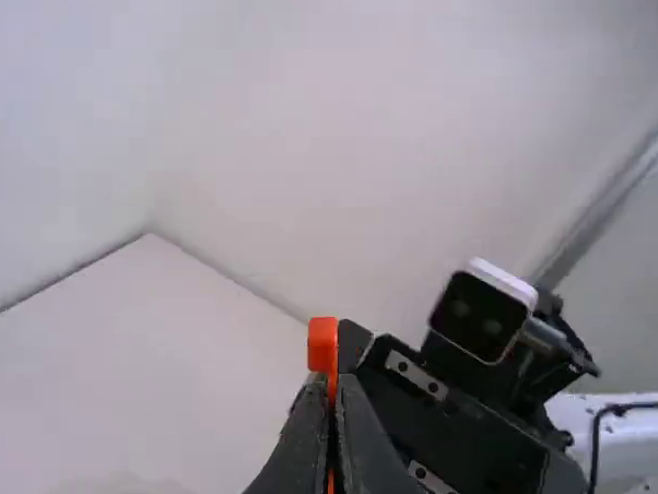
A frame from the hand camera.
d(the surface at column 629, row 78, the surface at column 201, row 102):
80 cm
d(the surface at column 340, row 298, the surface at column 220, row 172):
39 cm
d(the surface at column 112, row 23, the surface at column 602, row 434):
65 cm
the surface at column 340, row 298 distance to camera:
98 cm
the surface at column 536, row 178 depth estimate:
84 cm
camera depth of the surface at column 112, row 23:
51 cm
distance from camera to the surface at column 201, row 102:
85 cm
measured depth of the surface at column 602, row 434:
33 cm
